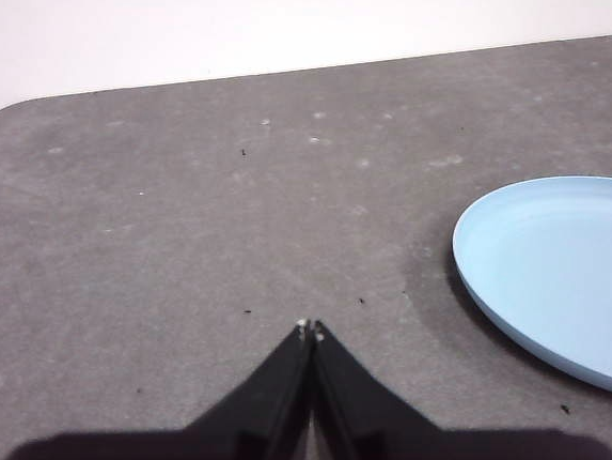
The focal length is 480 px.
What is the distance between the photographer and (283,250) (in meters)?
0.363

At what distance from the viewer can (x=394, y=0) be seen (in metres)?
0.728

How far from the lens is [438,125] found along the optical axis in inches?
21.35

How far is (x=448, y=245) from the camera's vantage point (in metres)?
0.356

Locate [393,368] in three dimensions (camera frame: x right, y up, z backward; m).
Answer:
(0.048, -0.076, -0.265)

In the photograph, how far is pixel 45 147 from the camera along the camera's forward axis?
57.0 cm

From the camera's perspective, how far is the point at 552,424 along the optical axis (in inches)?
9.09

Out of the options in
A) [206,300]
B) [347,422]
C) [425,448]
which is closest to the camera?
[425,448]

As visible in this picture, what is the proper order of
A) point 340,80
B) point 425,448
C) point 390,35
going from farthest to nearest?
point 390,35, point 340,80, point 425,448

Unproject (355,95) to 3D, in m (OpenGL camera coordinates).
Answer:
(0.065, 0.177, -0.644)

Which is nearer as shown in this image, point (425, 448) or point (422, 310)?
point (425, 448)

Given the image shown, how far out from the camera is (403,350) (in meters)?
0.275

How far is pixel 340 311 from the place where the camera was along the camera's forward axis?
1.000 ft

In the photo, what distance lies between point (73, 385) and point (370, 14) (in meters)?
0.658

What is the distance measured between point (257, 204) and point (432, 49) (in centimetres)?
50.2

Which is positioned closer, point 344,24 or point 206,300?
point 206,300

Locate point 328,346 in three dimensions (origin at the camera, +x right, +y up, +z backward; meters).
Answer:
(0.005, -0.027, -0.112)

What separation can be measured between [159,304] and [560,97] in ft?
1.707

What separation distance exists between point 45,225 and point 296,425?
1.290 ft

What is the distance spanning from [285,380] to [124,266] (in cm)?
29.6

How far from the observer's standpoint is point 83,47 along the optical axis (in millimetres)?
710

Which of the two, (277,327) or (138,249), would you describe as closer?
(277,327)

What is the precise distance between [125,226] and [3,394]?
169 millimetres
